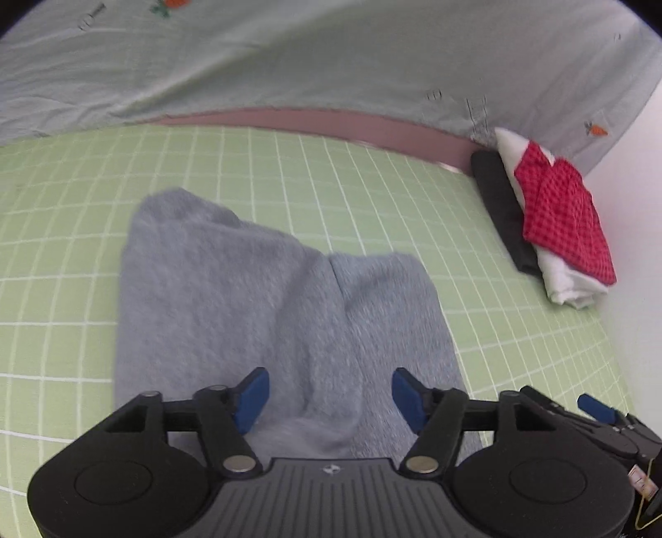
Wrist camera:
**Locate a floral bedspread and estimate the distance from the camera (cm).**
I can't spot any floral bedspread.

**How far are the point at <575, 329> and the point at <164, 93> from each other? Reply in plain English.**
The point at <575, 329> and the point at <164, 93> sit about 75.8 cm from each other.

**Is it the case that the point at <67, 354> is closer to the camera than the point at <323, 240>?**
yes

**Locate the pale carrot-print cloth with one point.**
<331, 58>

